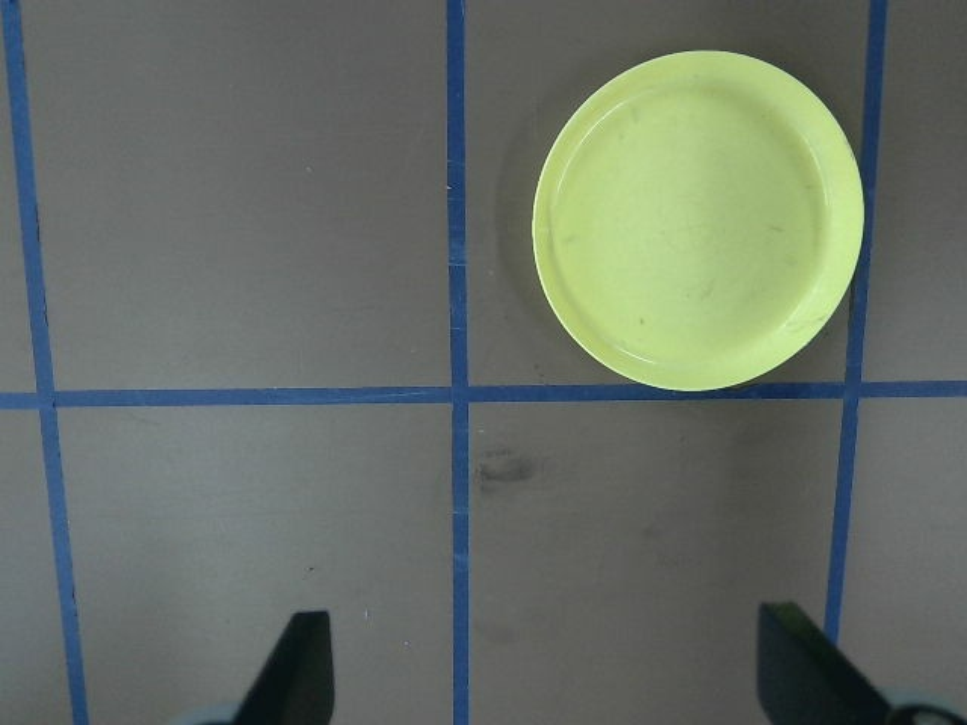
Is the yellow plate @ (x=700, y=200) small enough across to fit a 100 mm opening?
no
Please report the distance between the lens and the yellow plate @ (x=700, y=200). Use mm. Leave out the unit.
401
